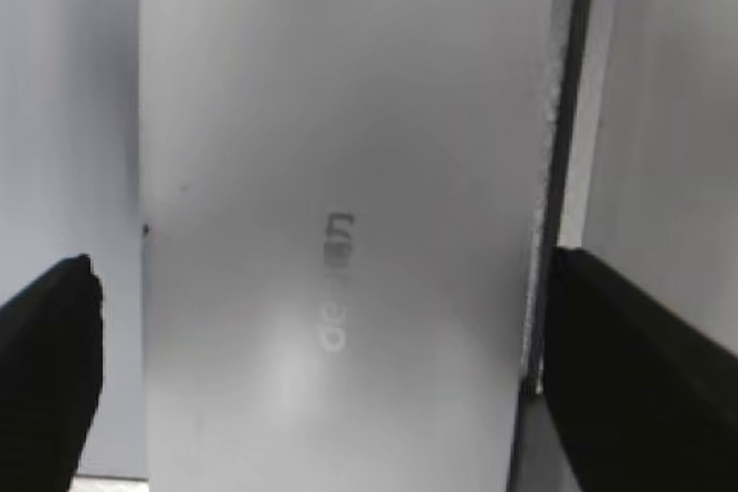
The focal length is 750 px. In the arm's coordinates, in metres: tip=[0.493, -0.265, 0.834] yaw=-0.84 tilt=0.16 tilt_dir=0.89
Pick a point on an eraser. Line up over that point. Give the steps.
Eraser: at (345, 203)
Spot straight below the gripper: (319, 302)
Offset right in the image: about 0.004 m
Offset up in the image: about 0.017 m
Image right, in the arm's axes = (cos(yaw), sin(yaw)) = (cos(-0.84), sin(-0.84)) = (0.667, -0.745)
Image up, in the arm's axes = (-sin(yaw), cos(yaw)) = (0.745, 0.667)
Move = offset right * image right + offset up * image up = 0.004 * (0.667, -0.745) + 0.017 * (0.745, 0.667) = (0.015, 0.008) m
New position = tip + move = (0.493, -0.265) + (0.015, 0.008) = (0.508, -0.257) m
Distance to move = sqrt(0.015^2 + 0.008^2) = 0.017 m
Lined up before moving (within 0.02 m)? 0.017 < 0.02, so yes
